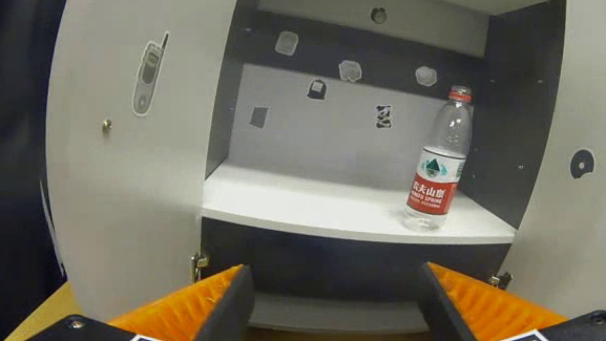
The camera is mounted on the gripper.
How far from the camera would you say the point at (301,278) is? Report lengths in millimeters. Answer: It's 577 mm away.
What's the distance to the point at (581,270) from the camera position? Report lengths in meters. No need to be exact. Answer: The point at (581,270) sits about 0.28 m away.
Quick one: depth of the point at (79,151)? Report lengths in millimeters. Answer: About 132 mm.
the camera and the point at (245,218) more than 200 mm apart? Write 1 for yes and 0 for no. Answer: 1
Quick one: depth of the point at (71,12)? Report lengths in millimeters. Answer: 102 mm, roughly.
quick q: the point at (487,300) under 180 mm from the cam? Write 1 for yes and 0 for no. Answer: 1
